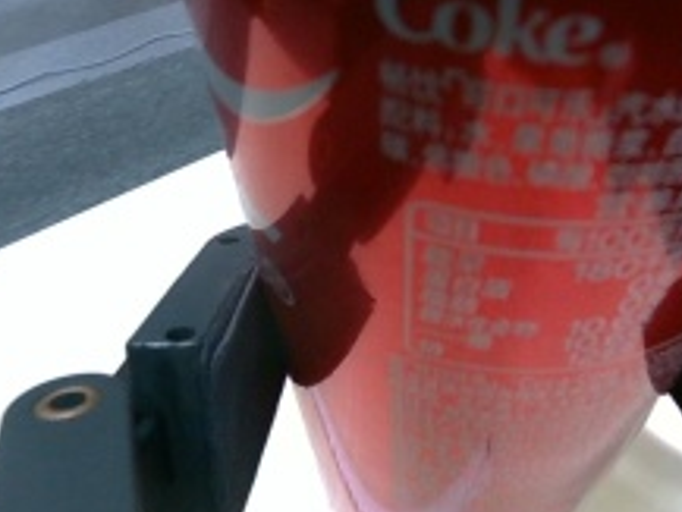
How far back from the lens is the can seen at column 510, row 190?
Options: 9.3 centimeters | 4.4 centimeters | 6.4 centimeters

4.4 centimeters

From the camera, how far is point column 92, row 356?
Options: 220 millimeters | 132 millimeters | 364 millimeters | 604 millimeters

364 millimeters

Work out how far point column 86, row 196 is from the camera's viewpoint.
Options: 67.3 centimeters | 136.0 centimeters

136.0 centimeters

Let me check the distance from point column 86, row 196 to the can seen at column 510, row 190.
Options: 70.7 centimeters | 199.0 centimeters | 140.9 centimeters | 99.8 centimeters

140.9 centimeters

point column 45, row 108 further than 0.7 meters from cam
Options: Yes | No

Yes

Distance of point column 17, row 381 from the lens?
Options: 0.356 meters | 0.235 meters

0.356 meters

